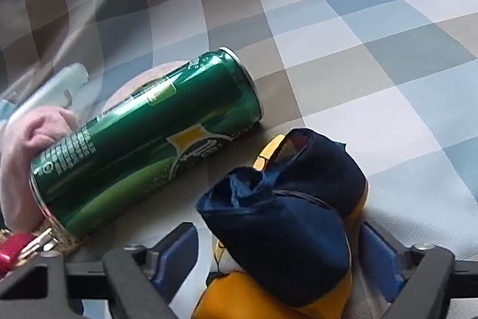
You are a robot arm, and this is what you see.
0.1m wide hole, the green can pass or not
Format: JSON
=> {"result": true}
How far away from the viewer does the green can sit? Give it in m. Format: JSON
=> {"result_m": 0.199}
